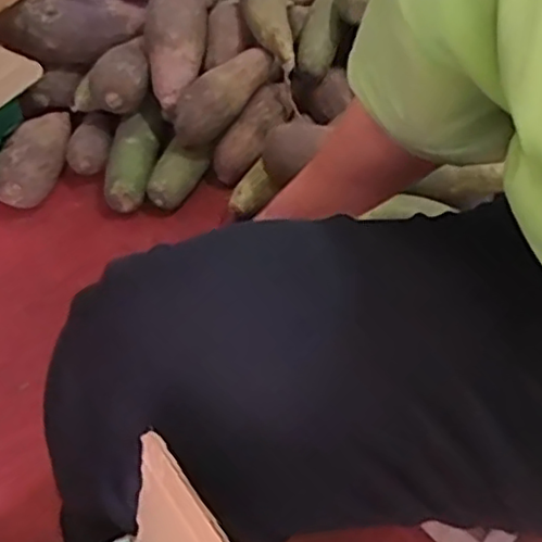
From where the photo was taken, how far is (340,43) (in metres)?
0.875

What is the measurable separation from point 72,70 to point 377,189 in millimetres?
567

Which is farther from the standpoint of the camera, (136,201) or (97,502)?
(136,201)

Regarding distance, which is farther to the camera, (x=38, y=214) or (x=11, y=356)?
(x=38, y=214)

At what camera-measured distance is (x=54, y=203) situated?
0.851 metres

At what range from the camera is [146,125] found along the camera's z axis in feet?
2.893

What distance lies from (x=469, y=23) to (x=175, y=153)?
0.618m

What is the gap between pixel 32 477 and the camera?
646 millimetres

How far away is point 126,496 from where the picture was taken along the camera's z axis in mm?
248

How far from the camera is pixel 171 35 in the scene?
2.829 ft

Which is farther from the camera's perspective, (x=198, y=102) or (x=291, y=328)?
(x=198, y=102)

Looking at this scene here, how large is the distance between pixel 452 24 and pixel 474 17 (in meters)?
0.010

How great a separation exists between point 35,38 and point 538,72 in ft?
2.616

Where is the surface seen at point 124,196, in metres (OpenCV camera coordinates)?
(-0.175, -0.090, 0.826)

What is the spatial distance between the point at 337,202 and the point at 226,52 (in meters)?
0.390

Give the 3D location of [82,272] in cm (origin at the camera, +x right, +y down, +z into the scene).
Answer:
(-22.2, 0.1, 81.4)

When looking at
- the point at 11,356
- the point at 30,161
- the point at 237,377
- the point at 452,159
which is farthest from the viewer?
the point at 30,161

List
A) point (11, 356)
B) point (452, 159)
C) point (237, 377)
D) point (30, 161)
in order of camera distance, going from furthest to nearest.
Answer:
point (30, 161) → point (11, 356) → point (452, 159) → point (237, 377)

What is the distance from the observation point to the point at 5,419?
683 mm

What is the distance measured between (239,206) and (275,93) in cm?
16.1

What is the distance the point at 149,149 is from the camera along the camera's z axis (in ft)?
2.818

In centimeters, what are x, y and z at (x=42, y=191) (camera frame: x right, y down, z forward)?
(-27.8, -9.7, 84.2)

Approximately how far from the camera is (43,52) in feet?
3.007
